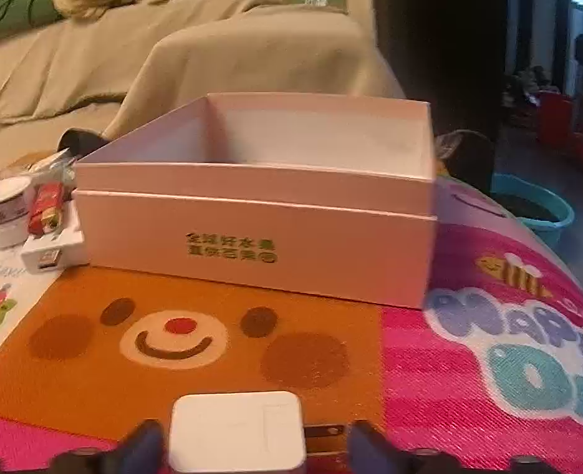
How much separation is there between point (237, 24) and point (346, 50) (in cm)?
14.1

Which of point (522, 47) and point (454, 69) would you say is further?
point (522, 47)

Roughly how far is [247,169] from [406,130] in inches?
8.06

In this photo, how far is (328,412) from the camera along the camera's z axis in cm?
17.2

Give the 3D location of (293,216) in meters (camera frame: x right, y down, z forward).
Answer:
(0.001, -0.010, 0.221)

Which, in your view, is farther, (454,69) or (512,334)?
(454,69)

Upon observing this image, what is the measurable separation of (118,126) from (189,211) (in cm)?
37.6

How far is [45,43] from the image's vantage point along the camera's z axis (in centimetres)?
107.5

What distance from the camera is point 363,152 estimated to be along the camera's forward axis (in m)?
0.395

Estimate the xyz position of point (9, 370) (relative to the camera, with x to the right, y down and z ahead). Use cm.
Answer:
(-13.8, 6.1, 19.1)

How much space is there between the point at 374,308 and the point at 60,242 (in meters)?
0.194

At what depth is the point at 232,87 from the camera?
52.2cm

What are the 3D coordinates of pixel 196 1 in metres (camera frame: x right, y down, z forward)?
(-0.217, -0.594, 1.035)

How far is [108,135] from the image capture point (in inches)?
22.00

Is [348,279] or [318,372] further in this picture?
[348,279]

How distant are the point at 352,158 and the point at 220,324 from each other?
22.7cm

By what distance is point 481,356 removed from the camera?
0.199m

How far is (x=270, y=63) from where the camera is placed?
504mm

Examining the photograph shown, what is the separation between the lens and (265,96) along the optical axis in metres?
0.396

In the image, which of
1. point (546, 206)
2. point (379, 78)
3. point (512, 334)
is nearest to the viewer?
point (512, 334)

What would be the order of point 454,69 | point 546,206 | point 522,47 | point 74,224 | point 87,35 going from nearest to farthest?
point 74,224 < point 454,69 < point 87,35 < point 546,206 < point 522,47

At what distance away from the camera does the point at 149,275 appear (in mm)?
263

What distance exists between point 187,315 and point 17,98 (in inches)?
49.10
